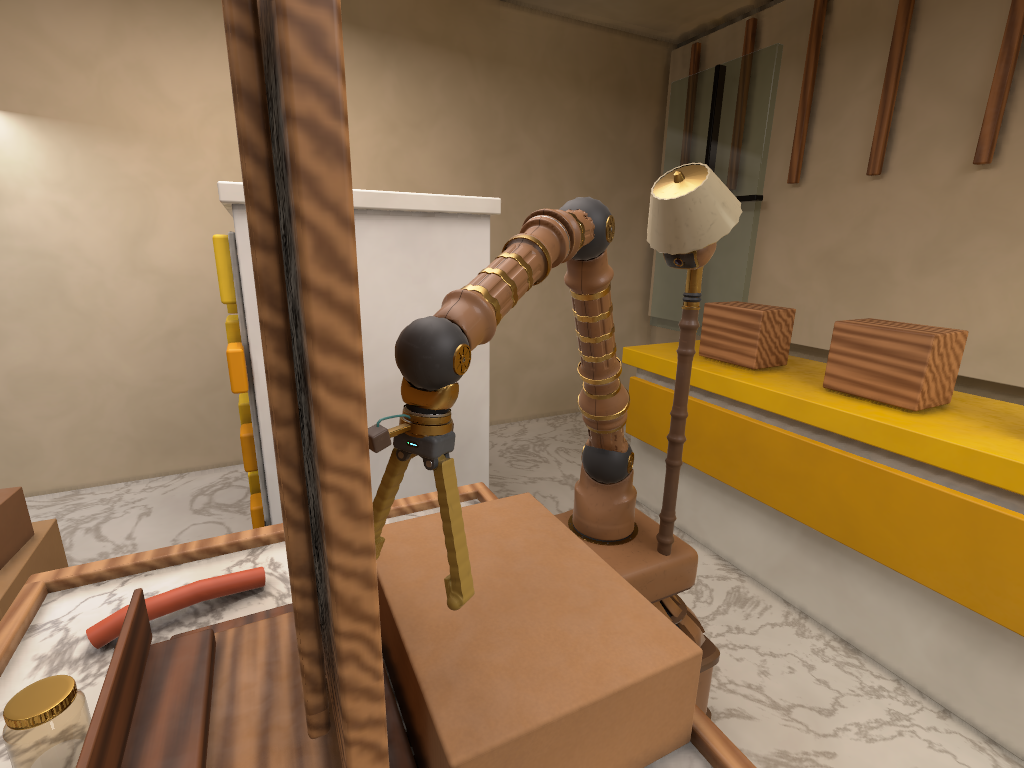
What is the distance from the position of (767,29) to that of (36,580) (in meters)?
4.59

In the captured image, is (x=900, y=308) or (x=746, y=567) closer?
(x=746, y=567)

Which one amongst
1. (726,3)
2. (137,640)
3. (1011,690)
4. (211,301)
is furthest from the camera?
(726,3)

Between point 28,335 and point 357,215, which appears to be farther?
point 28,335

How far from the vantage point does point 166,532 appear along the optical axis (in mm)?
2735

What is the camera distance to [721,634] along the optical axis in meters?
2.08

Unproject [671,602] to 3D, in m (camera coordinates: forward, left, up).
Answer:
(1.539, -0.486, -0.666)

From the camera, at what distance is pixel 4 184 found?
106.28 inches

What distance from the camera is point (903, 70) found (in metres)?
2.76

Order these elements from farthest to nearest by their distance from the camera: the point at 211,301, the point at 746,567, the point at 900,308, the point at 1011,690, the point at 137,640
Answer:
the point at 211,301 → the point at 900,308 → the point at 746,567 → the point at 1011,690 → the point at 137,640

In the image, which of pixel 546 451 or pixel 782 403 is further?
pixel 546 451

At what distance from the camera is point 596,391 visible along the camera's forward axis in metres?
1.29

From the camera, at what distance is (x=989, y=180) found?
8.167 ft

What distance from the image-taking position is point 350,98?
3.32 meters

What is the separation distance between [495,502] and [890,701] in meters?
1.73

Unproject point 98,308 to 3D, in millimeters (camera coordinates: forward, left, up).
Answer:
(3007, 2461, 449)

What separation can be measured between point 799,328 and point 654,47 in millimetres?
2671

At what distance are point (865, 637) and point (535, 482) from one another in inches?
74.55

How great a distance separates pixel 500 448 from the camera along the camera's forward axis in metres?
3.93

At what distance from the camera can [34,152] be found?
2721 mm

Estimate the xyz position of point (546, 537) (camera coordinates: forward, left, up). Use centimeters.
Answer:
(103.2, -7.0, -31.3)

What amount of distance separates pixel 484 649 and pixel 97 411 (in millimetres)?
3481

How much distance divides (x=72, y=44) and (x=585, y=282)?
11.018ft
